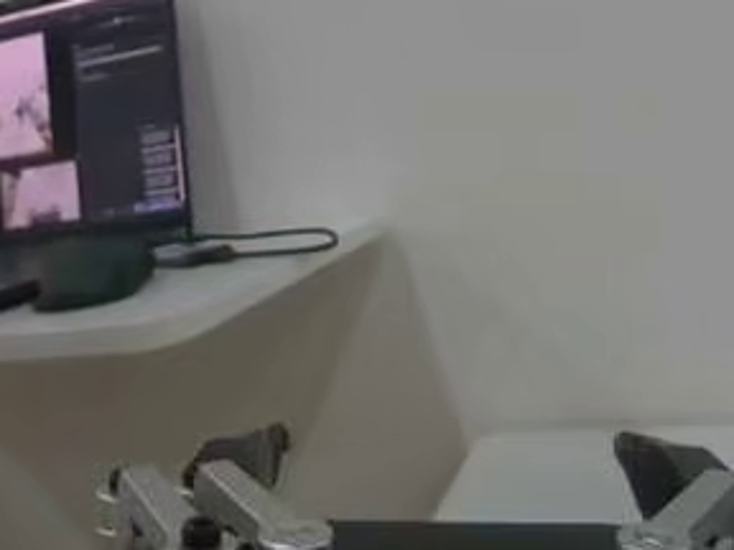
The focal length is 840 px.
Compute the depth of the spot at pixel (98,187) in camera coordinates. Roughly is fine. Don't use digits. Eighty-one centimetres.
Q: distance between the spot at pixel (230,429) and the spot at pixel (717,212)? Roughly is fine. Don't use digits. Fifty-one centimetres.
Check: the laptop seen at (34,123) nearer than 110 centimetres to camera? Yes.
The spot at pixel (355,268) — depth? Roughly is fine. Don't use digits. Seventy-nine centimetres.
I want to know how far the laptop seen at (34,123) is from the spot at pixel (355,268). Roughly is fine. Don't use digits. Thirty-five centimetres.
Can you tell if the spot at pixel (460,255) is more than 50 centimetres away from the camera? Yes.
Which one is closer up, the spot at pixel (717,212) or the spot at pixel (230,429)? The spot at pixel (717,212).
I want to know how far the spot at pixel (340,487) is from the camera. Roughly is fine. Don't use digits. Eighty-four centimetres.
